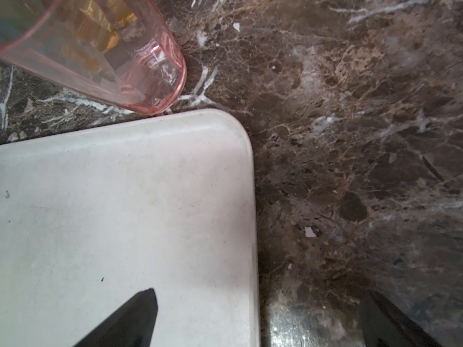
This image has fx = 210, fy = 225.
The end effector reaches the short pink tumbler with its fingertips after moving 8.1 cm to the left, 10.0 cm up and 5.5 cm forward.
